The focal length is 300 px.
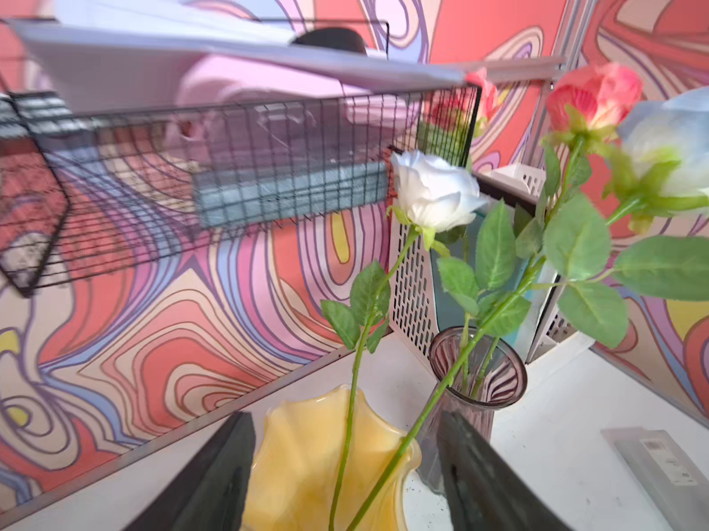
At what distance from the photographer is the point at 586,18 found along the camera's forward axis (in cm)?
52.9

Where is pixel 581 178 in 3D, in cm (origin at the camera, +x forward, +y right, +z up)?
(32.0, 23.6, 8.6)

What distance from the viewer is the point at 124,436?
458mm

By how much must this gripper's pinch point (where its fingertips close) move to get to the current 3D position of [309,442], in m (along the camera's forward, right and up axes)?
(0.182, -0.039, -0.106)

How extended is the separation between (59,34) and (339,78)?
0.15m

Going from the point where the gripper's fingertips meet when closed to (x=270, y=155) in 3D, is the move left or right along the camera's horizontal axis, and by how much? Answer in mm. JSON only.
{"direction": "left", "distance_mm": 54}

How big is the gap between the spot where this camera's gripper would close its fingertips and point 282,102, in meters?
0.18

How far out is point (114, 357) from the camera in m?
0.40

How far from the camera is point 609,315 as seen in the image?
205mm

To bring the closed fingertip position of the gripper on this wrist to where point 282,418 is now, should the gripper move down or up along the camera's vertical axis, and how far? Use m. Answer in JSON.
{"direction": "down", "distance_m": 0.079}

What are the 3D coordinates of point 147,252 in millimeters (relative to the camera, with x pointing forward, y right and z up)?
(365, -262, 15)

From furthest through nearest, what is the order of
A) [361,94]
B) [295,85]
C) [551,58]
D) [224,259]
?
[551,58] > [224,259] > [361,94] > [295,85]

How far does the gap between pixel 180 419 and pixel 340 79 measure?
1.814 feet

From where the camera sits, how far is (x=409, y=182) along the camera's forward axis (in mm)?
219

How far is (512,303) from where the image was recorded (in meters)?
0.25

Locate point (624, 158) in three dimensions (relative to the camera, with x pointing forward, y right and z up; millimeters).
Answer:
(235, 206, 77)

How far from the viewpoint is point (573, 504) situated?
0.41 meters

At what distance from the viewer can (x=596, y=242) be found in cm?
21.1

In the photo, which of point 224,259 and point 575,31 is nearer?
point 224,259

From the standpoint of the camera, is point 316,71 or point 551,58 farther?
point 551,58

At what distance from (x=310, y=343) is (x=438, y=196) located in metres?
0.45

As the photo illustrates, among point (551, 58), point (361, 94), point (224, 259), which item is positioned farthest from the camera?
point (551, 58)

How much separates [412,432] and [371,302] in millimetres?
108

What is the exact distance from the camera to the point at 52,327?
34.2 cm

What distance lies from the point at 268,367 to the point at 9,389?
1.106 ft

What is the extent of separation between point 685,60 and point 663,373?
0.49 meters

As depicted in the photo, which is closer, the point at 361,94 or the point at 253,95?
the point at 253,95
